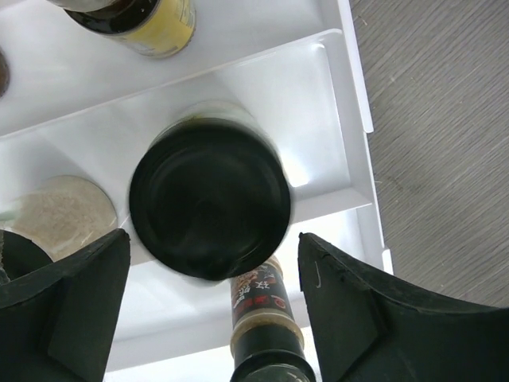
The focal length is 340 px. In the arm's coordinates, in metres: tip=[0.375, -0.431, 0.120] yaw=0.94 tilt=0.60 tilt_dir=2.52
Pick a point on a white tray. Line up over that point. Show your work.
White tray: at (93, 99)
Spot straight below the gripper: (212, 234)
Gap right in the picture ≈ -0.079 m
Gap up in the picture ≈ 0.056 m
Picture right, in the arm's axes = (cos(yaw), sin(yaw)) = (cos(0.94), sin(0.94)) = (0.590, 0.808)
Picture up, in the arm's axes = (-sin(yaw), cos(yaw)) = (-0.808, 0.590)
Move = gap right * picture right + gap up * picture up = -0.079 * (0.590, 0.808) + 0.056 * (-0.808, 0.590) = (-0.092, -0.031) m
Target = tip + move = (0.375, -0.431) + (-0.092, -0.031) = (0.283, -0.462) m
Distance to move = sqrt((-0.092)^2 + (-0.031)^2) = 0.097 m
Already lined up (within 0.02 m)? 0.097 >= 0.02, so no
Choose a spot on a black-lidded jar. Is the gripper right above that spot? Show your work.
Black-lidded jar: at (210, 194)
Spot straight below the gripper: (212, 234)
Gap right in the picture ≈ 0.000 m
Gap up in the picture ≈ 0.024 m
Picture right, in the arm's axes = (cos(yaw), sin(yaw)) = (cos(0.94), sin(0.94)) = (0.590, 0.808)
Picture up, in the arm's axes = (-sin(yaw), cos(yaw)) = (-0.808, 0.590)
Move = gap right * picture right + gap up * picture up = 0.000 * (0.590, 0.808) + 0.024 * (-0.808, 0.590) = (-0.019, 0.014) m
Target = tip + move = (0.375, -0.431) + (-0.019, 0.014) = (0.356, -0.417) m
Distance to move = sqrt((-0.019)^2 + 0.014^2) = 0.024 m
Lined up (within 0.02 m)? 0.024 >= 0.02, so no
